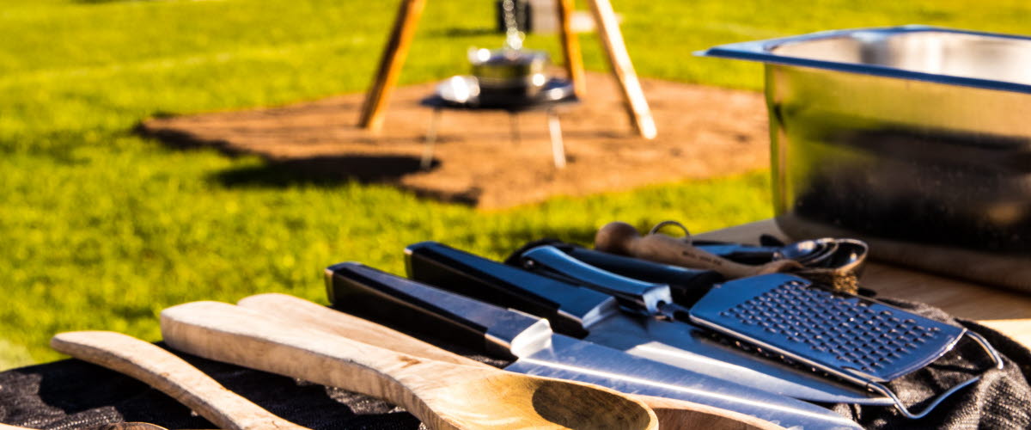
Operator: Quick one: depth of the metal grater in inches? Digits only.
Robot: 31.7
